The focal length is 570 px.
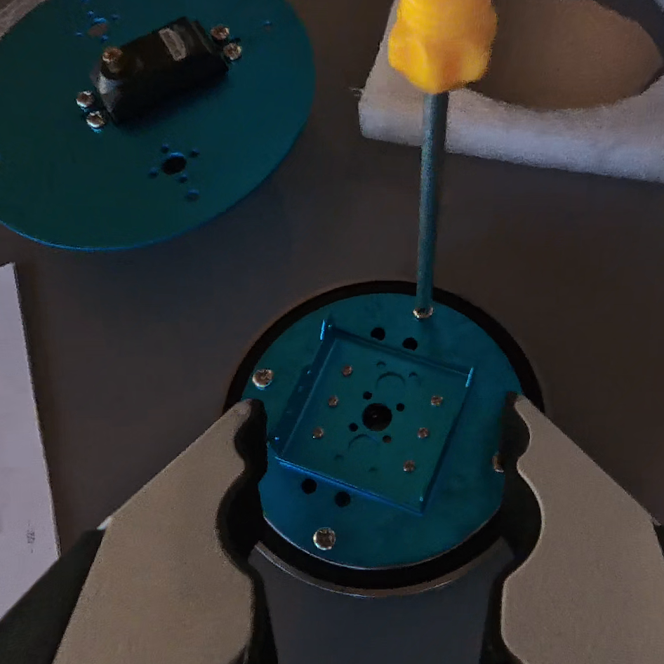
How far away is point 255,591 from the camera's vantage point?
0.08 meters

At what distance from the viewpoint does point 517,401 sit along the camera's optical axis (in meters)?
0.12

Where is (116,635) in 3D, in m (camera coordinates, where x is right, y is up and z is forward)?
(-0.028, -0.040, 0.070)

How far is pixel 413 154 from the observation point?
22.5 centimetres

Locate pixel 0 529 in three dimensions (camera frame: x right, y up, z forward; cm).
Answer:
(-10.3, -6.4, 17.9)

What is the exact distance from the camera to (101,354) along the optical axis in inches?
8.09

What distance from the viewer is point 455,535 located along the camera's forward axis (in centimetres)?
13.3

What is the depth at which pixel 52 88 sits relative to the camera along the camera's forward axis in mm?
223

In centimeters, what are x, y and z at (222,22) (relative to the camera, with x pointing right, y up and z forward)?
(-3.5, 9.9, 22.4)

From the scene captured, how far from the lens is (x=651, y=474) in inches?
5.95

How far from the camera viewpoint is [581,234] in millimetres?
196

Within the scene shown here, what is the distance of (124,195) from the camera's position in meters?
0.19
